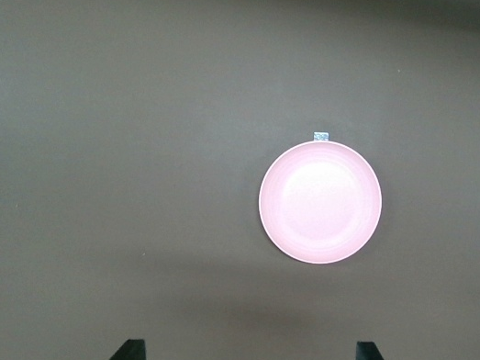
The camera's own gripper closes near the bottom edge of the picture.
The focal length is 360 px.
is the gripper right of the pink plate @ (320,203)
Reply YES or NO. NO
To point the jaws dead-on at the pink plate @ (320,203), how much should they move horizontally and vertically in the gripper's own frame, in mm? You'd move 86 millimetres right and 42 millimetres up.
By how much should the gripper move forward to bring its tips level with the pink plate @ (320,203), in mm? I'd say 433 millimetres.
